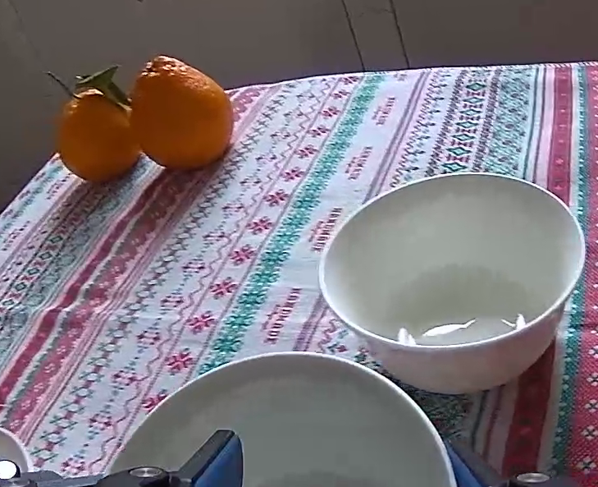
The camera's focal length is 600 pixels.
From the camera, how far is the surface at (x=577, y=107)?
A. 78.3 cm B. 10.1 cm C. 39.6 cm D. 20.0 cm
C.
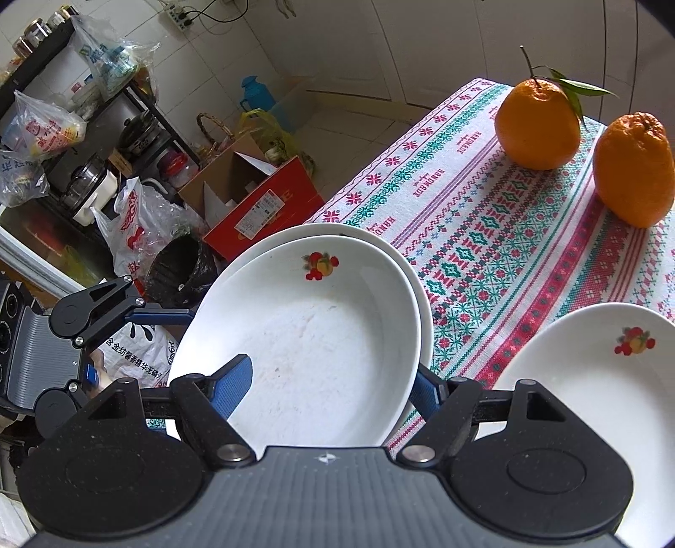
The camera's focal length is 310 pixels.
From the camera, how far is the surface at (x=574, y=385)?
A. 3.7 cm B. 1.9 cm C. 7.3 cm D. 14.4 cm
D.
